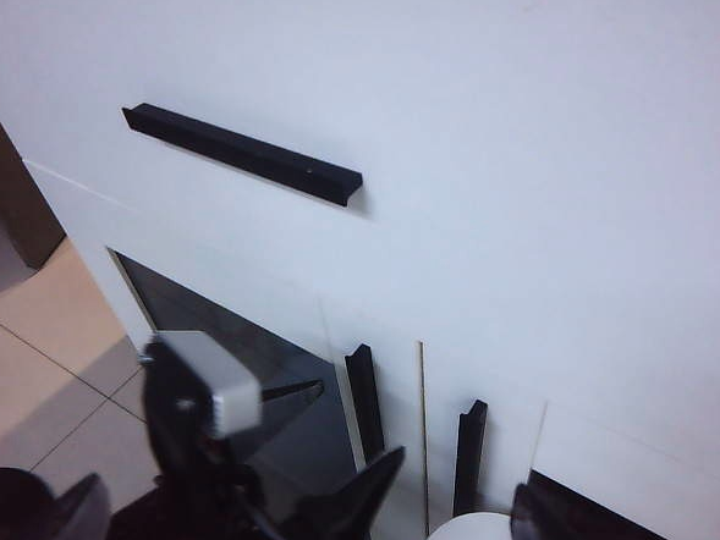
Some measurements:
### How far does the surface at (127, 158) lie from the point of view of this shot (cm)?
approximately 34.9 cm

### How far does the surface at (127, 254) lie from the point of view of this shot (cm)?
approximately 44.9 cm

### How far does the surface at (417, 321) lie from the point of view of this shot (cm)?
approximately 28.7 cm

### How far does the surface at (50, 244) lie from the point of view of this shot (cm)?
approximately 161.0 cm

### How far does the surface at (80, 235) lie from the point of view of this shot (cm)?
approximately 48.0 cm

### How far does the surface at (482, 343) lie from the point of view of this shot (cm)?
approximately 26.8 cm

